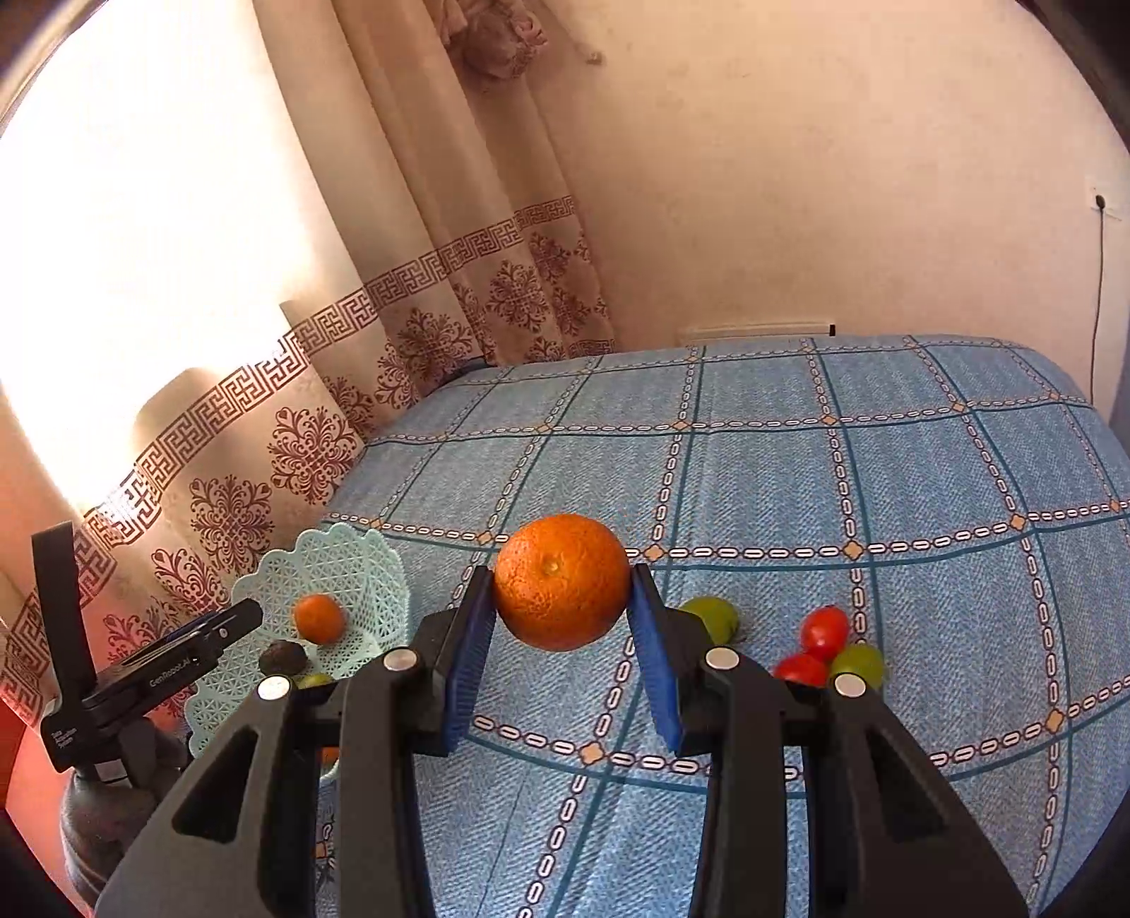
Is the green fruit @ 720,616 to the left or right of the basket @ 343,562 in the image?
Right
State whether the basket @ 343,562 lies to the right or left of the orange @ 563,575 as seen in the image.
Left
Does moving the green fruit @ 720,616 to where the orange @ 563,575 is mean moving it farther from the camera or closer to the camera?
Closer
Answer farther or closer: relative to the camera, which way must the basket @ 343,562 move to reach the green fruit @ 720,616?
Closer
